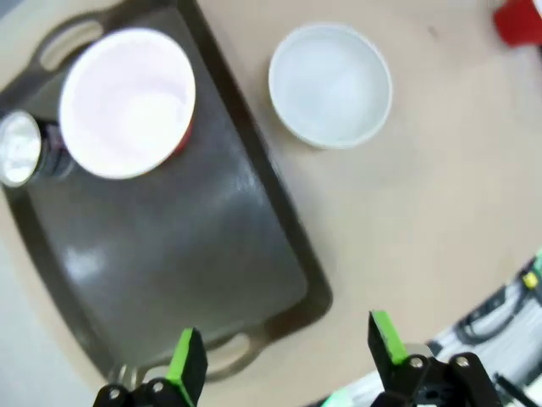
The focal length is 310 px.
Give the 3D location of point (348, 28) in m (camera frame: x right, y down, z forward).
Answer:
(0.096, -0.207, 0.300)

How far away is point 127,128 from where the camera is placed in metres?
0.268

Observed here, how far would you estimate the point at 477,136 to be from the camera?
0.356 metres

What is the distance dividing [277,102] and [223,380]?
320mm

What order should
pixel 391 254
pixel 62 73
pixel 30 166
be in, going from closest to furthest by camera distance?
pixel 30 166
pixel 62 73
pixel 391 254

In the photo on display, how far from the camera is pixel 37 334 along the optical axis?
290 millimetres

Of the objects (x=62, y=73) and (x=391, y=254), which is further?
(x=391, y=254)

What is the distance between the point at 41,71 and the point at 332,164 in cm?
33.6

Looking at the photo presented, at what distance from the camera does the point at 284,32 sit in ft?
0.943

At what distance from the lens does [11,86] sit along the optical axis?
0.783ft

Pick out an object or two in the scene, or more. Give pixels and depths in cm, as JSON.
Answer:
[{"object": "dark can", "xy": [21, 148], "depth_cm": 17.1}]

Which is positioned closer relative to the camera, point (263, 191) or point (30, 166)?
point (30, 166)

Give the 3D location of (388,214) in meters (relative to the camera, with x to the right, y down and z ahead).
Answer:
(0.146, 0.005, 0.342)

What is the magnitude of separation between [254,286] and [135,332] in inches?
5.76

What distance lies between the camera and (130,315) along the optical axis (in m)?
0.301

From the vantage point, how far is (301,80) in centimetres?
29.6

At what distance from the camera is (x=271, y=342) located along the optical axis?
0.333 metres

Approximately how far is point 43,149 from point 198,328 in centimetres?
23.4
